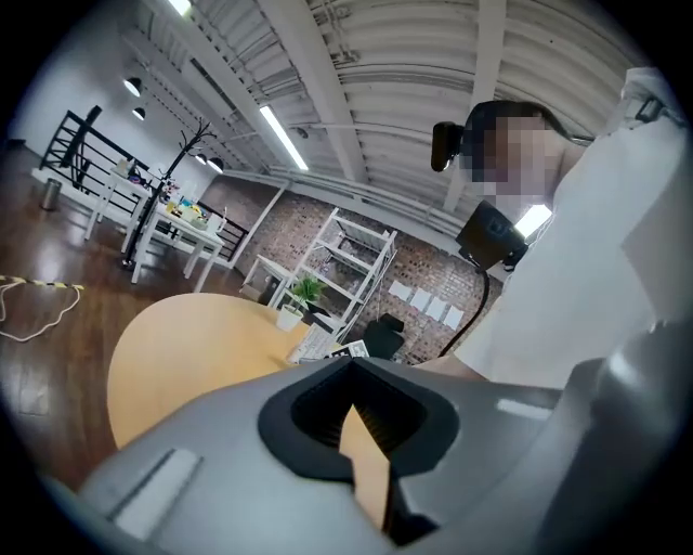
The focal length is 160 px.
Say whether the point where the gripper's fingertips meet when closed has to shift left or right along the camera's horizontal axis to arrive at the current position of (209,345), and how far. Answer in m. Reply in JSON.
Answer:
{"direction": "left", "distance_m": 0.368}

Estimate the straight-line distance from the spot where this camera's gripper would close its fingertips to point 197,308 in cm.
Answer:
59.8

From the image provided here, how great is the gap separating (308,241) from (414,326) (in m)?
2.31

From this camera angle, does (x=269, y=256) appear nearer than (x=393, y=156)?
No

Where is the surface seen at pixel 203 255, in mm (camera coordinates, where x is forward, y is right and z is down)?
(2830, -3096, -407)

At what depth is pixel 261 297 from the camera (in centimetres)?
231.8

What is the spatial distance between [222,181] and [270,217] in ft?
10.85

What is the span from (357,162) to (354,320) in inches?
93.67

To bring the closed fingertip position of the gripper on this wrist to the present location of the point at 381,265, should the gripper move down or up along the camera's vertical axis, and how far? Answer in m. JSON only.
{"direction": "up", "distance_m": 0.192}

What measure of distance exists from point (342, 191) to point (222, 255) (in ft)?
9.74

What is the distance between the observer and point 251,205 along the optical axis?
3.67 metres

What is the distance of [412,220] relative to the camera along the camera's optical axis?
2.49 m

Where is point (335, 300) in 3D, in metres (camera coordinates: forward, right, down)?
(2.534, -0.196, 0.415)

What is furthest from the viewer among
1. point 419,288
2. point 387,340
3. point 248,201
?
point 248,201

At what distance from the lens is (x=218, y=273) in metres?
2.52

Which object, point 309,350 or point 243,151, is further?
point 243,151

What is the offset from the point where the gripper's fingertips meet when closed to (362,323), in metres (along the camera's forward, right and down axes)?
(2.235, 0.205, 0.672)

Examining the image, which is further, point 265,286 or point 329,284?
point 265,286

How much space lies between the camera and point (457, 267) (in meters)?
2.15

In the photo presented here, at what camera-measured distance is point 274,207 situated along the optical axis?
135.71 inches

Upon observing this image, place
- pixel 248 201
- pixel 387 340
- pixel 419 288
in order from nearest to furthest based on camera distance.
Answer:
pixel 387 340, pixel 419 288, pixel 248 201

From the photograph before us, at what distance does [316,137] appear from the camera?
223.2 cm

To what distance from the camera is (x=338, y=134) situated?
165.2 centimetres

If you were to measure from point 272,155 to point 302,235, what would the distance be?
2.16 m

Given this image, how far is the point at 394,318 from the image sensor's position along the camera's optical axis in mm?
2101

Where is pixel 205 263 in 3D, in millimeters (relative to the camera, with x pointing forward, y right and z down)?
(2615, -2789, -202)

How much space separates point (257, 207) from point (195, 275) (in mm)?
2293
